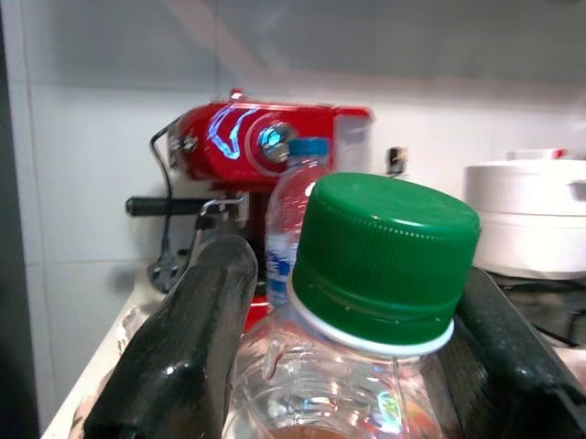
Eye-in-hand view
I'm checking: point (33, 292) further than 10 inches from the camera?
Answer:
yes
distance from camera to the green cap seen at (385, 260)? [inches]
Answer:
2.3 inches, roughly.
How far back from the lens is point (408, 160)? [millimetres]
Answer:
Roughly 755 millimetres.
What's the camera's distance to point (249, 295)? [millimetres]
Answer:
I'd estimate 88 millimetres.
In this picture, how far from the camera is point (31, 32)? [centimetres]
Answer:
About 52.3 centimetres from the camera.
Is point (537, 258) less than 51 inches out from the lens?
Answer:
yes
